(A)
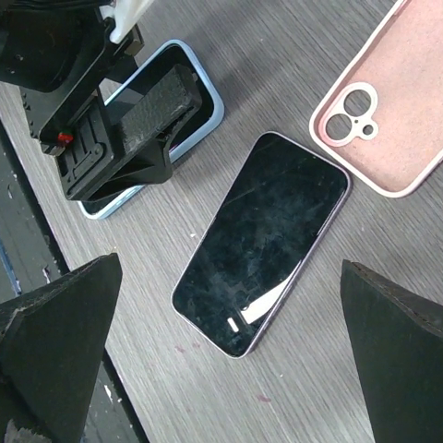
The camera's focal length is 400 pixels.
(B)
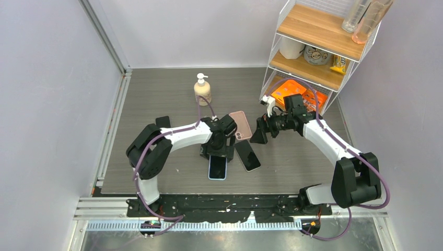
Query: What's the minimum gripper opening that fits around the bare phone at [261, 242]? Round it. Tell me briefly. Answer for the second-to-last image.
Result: About 7 centimetres.
